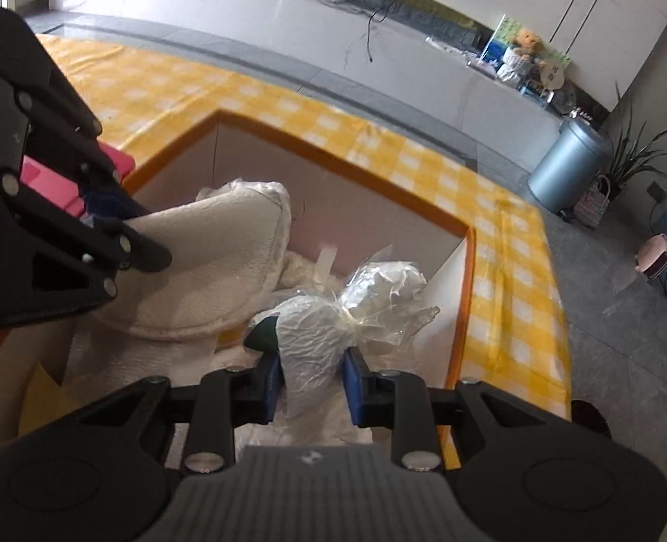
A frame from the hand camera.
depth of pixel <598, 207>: 55 inches
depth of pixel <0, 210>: 3 inches
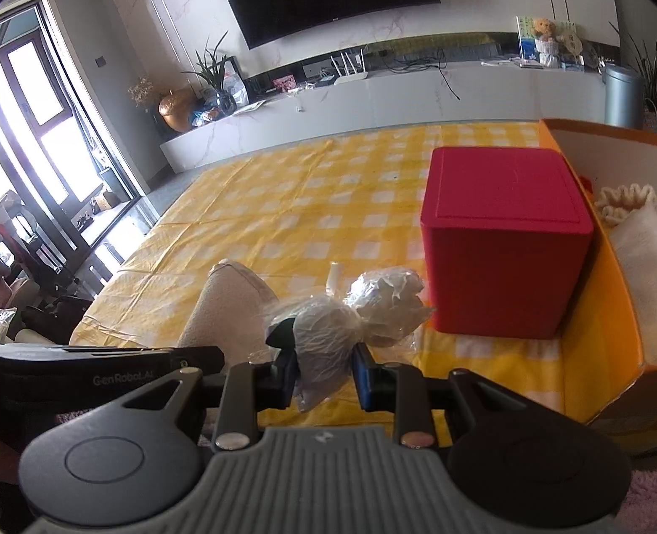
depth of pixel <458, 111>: 57 inches
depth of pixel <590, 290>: 6 inches
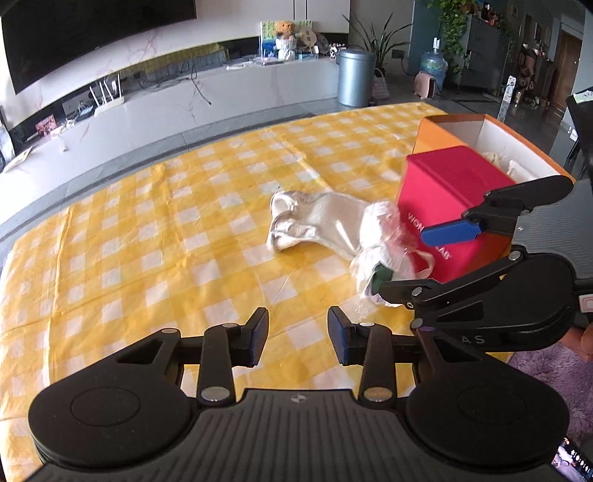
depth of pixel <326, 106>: 66 inches
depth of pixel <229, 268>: 12 inches
